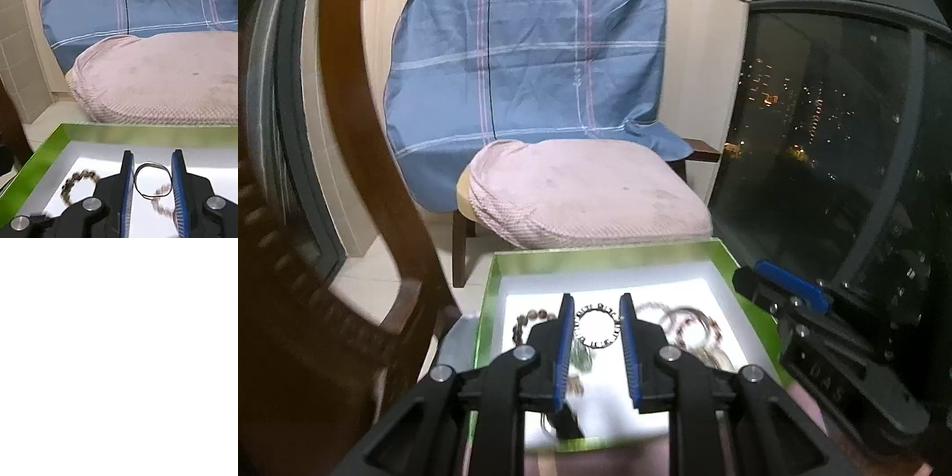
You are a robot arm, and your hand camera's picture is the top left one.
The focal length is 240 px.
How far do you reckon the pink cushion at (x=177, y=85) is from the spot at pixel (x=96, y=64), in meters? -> 0.196 m.
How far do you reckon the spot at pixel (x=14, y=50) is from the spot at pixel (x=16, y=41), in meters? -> 0.048 m.
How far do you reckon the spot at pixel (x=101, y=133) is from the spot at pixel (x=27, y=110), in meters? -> 1.085 m.
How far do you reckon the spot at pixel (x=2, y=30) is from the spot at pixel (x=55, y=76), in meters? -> 0.417 m.
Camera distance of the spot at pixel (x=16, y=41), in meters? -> 1.141 m.
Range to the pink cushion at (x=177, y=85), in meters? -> 0.347 m.
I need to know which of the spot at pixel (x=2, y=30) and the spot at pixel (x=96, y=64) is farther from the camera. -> The spot at pixel (x=2, y=30).
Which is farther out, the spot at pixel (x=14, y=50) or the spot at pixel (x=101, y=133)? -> The spot at pixel (x=14, y=50).
